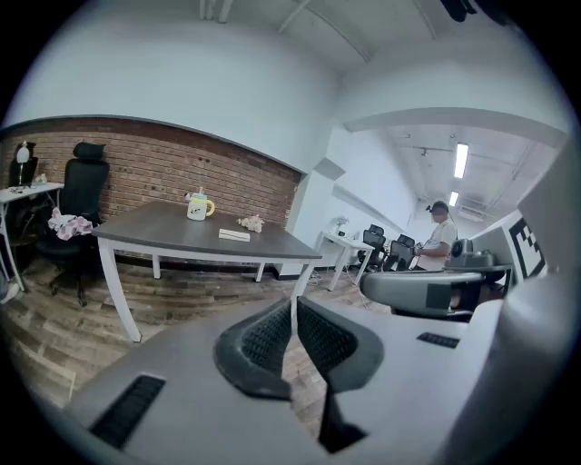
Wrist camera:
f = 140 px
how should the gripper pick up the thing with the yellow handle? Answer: keep it upright and grip it gently by the handle or around the body, in case there's something in it.
Could you tell me how far apart the point at [234, 236] and pixel [290, 271] really are? Reply in plain English. Answer: I'd say 1.25 m.
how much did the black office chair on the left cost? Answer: can't tell the price from a photo
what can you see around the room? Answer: there's a dark-topped table with a yellow and white mug and a couple of small items on it, some black office chairs, a brick wall and a person in the back.
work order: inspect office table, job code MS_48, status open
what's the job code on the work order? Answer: it's MS_48
